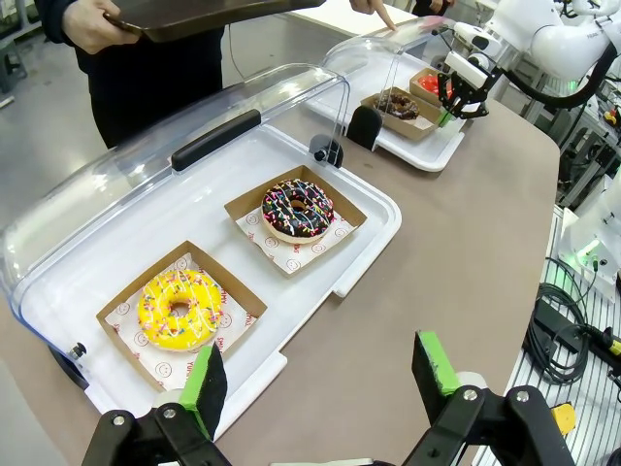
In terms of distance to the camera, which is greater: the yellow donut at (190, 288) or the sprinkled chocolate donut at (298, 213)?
the sprinkled chocolate donut
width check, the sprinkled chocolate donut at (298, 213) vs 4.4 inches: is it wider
no
